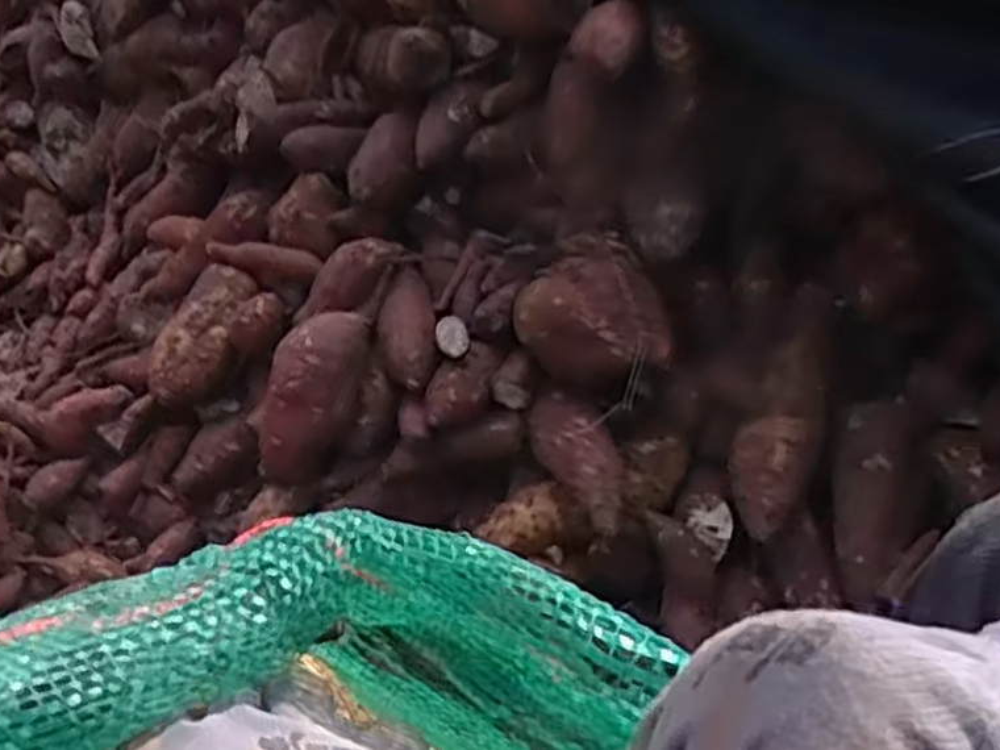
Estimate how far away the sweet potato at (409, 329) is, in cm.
73.7
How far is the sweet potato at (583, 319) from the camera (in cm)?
69.0
